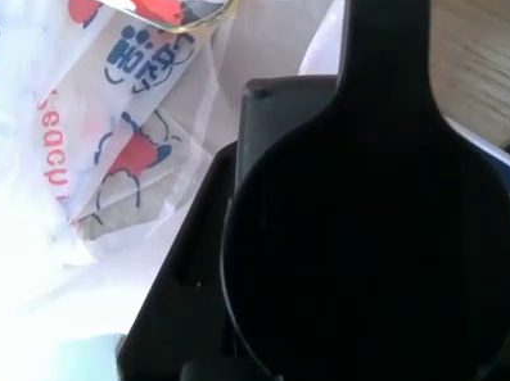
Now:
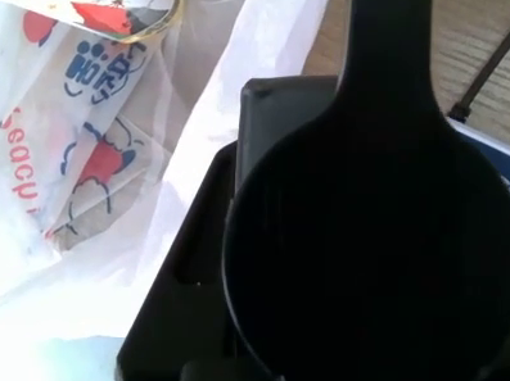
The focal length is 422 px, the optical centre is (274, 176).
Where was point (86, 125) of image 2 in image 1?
[124, 115]
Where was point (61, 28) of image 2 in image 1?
[106, 11]
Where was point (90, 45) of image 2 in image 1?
[135, 31]
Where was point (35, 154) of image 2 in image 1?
[68, 140]
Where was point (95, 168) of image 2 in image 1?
[128, 160]
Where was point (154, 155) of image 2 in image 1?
[191, 153]
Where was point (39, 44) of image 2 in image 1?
[83, 25]
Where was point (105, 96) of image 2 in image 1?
[147, 87]
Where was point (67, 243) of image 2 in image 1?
[92, 232]
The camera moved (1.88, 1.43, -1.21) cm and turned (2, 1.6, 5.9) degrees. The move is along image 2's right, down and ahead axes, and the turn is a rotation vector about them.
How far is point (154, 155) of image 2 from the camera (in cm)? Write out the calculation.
Same point in image 1: (191, 153)
Lens distortion: small
Without the rotation = (191, 153) rotated by (-2, -1.6, -5.9) degrees = (178, 177)
Shift in x = 178 - 154 = 24 px
Pixels from centre = 178 - 274 = -96 px
Depth = (focal length · move right - pixels from centre · move ahead) / shift = (422 · 1.88 - (-96) · (-1.21)) / 24 = (793.36 - 116.16) / 24 = 677.2 / 24 = 28.2 cm
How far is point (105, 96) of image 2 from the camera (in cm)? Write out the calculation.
Same point in image 1: (147, 87)
Lens distortion: small
Without the rotation = (147, 87) rotated by (-2, -1.6, -5.9) degrees = (127, 116)
Shift in x = 127 - 105 = 22 px
Pixels from centre = 127 - 274 = -147 px
Depth = (focal length · move right - pixels from centre · move ahead) / shift = (422 · 1.88 - (-147) · (-1.21)) / 22 = (793.36 - 177.87) / 22 = 615.49 / 22 = 28.0 cm
